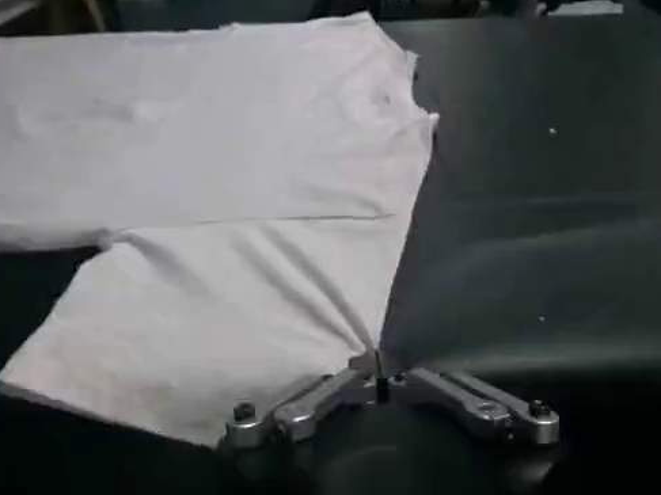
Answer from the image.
Seen from the camera, of the counter at (596, 216) and the point at (618, 294) the further one is the counter at (596, 216).
The direct distance between the point at (521, 44) and the counter at (596, 216) works out to 0.364 m.
The camera sees the point at (285, 286) at a depth of 0.261 m.
In camera coordinates, the point at (521, 44) has a depth of 0.565 m.
